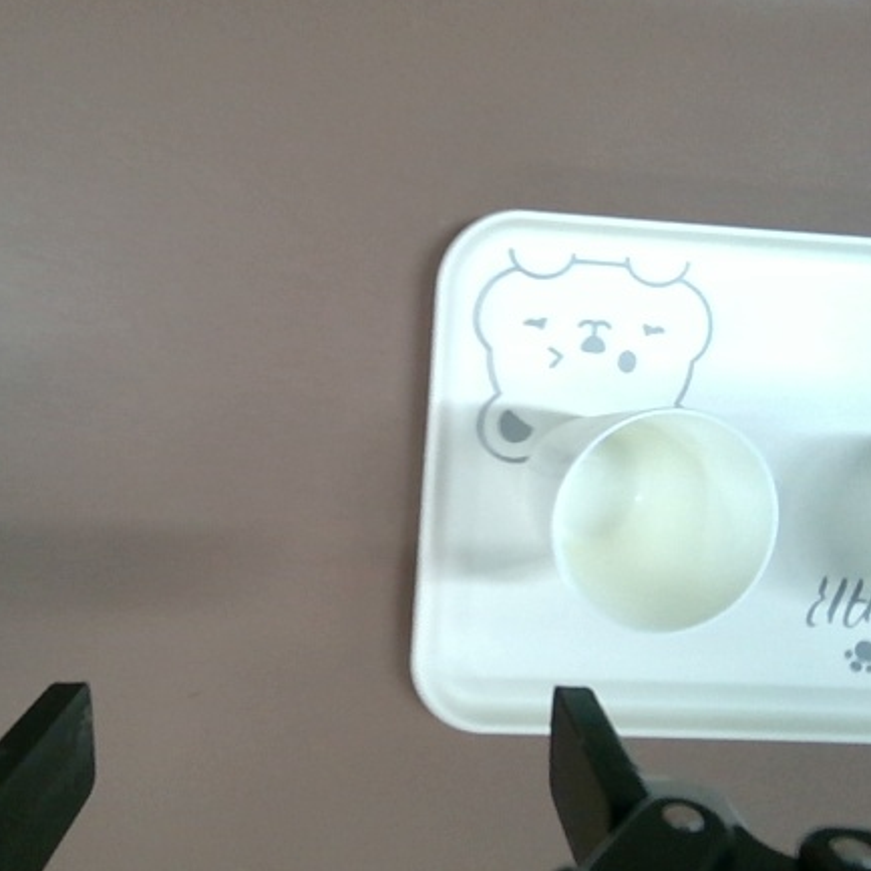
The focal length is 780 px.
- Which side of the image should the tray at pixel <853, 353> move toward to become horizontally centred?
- Left.
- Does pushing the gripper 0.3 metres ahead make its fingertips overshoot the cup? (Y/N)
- Y.
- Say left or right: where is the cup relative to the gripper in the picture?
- Right.
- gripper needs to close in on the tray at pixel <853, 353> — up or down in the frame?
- Up.
